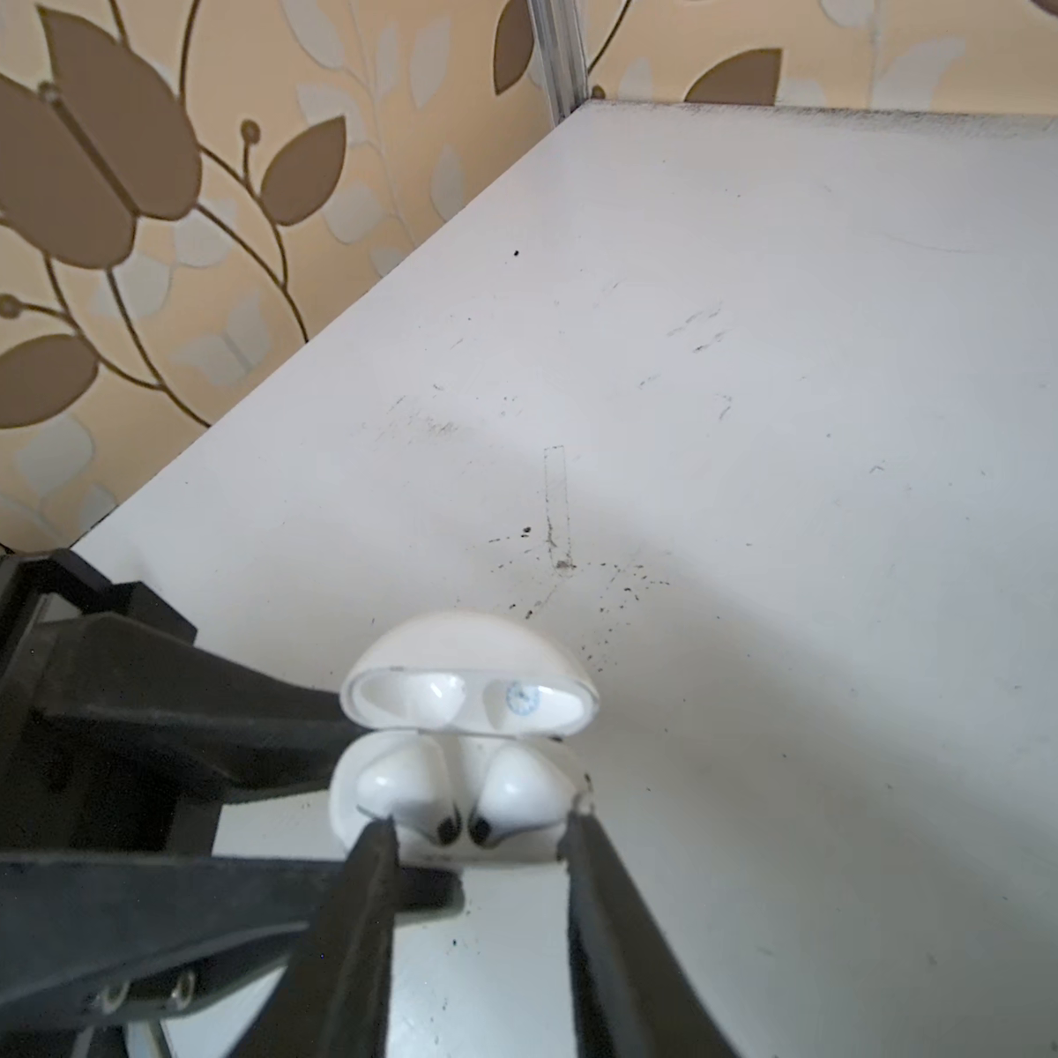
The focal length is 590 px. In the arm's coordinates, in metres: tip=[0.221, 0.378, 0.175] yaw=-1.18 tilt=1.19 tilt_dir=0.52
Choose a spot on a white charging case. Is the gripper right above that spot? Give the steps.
White charging case: at (440, 848)
Where the gripper would land: (490, 866)
Offset right in the image: about -0.006 m
Offset up in the image: about 0.003 m
Image right, in the arm's axes = (cos(yaw), sin(yaw)) = (cos(-1.18), sin(-1.18)) = (0.381, -0.925)
Image up, in the arm's axes = (-sin(yaw), cos(yaw)) = (0.925, 0.381)
Move = offset right * image right + offset up * image up = -0.006 * (0.381, -0.925) + 0.003 * (0.925, 0.381) = (0.000, 0.007) m
Goal = tip + move = (0.221, 0.378) + (0.000, 0.007) = (0.221, 0.385) m
Length of the move = sqrt(0.000^2 + 0.007^2) = 0.007 m
Lined up (within 0.02 m)? 0.007 < 0.02, so yes
